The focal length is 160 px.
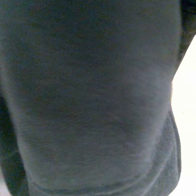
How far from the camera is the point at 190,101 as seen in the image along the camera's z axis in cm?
53.9

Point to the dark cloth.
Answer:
[91,102]

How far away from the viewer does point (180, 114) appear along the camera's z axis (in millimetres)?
548

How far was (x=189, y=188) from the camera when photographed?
509mm

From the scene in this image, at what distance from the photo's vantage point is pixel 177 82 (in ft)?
1.854
